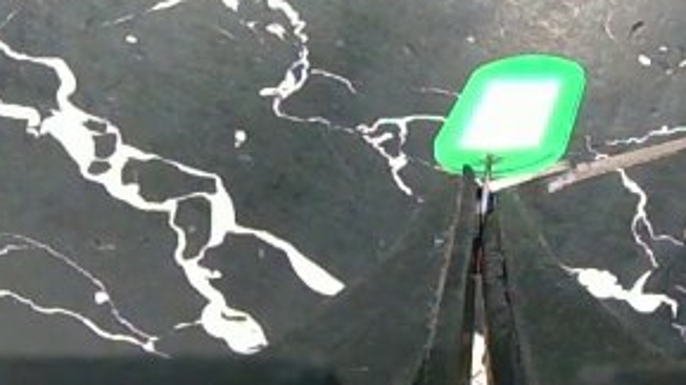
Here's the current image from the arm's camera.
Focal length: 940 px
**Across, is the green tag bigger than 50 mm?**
Nope.

